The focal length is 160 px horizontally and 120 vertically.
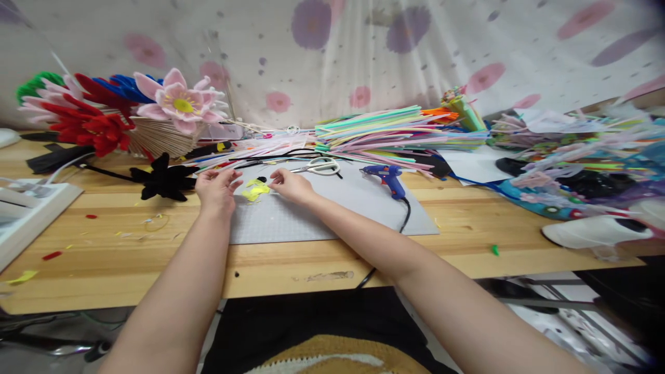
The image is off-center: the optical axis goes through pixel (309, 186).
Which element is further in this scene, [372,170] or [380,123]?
[380,123]

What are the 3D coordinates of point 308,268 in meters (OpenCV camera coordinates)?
(-0.001, 0.183, 0.277)

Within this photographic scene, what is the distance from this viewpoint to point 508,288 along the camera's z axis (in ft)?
2.94

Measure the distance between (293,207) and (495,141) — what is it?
77.6 centimetres

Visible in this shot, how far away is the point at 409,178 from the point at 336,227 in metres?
0.33

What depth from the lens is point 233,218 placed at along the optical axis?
33.5cm

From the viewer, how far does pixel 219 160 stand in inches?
17.44

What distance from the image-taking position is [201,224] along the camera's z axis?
249mm

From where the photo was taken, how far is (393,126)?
1.510ft

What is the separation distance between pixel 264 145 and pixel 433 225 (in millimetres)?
506

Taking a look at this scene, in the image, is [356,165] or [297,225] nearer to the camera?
[297,225]

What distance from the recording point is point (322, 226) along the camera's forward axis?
1.089 ft

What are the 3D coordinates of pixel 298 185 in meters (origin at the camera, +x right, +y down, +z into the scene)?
(-0.019, -0.002, 0.303)

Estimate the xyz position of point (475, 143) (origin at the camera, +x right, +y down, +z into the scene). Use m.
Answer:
(0.490, -0.168, 0.485)

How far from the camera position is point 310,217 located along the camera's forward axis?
345 millimetres

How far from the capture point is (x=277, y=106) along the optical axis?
1.696ft

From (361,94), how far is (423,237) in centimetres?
54.7

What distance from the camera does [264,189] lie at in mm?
392

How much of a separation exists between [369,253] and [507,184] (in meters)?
0.51

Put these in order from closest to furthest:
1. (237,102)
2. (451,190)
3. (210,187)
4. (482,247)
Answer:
1. (210,187)
2. (482,247)
3. (451,190)
4. (237,102)

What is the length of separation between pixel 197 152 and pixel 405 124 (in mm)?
600

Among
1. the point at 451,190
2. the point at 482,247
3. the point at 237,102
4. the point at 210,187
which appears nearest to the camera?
the point at 210,187

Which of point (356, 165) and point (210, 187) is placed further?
point (356, 165)
